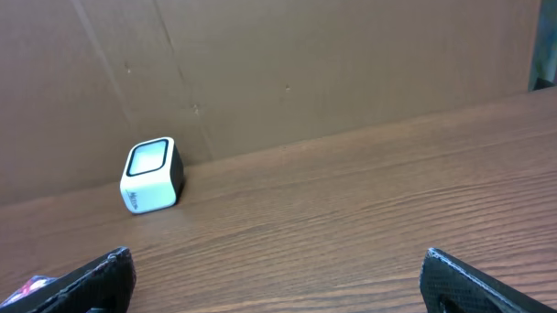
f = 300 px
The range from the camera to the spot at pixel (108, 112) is 615 millimetres.
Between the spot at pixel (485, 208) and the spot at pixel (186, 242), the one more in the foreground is the spot at pixel (485, 208).
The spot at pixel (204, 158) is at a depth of 663 millimetres.
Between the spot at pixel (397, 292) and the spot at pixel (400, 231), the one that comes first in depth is the spot at pixel (397, 292).
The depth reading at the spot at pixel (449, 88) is 594 millimetres.
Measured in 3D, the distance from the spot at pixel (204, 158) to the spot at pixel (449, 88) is 531 millimetres.
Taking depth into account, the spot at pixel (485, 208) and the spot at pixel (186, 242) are 383 millimetres apart.
